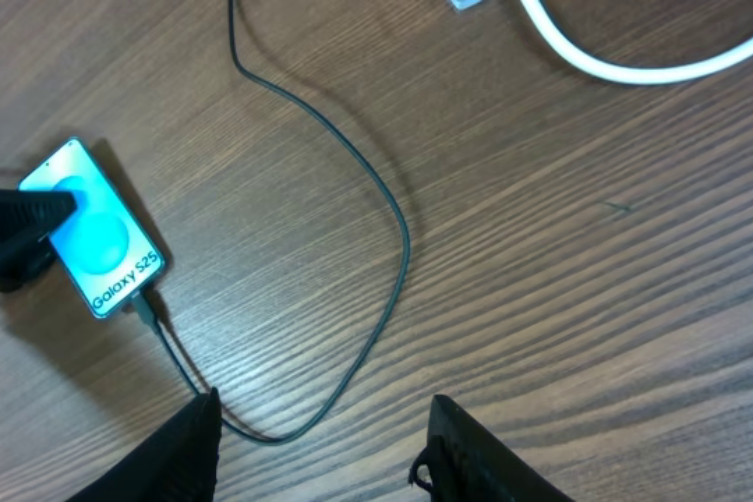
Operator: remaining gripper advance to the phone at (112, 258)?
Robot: 24.3 centimetres
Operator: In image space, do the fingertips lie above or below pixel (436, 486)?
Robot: above
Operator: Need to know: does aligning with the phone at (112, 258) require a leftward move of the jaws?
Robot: yes
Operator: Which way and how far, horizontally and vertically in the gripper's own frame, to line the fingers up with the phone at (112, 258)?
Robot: left 16.6 centimetres; down 8.0 centimetres
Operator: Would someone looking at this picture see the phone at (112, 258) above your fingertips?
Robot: yes
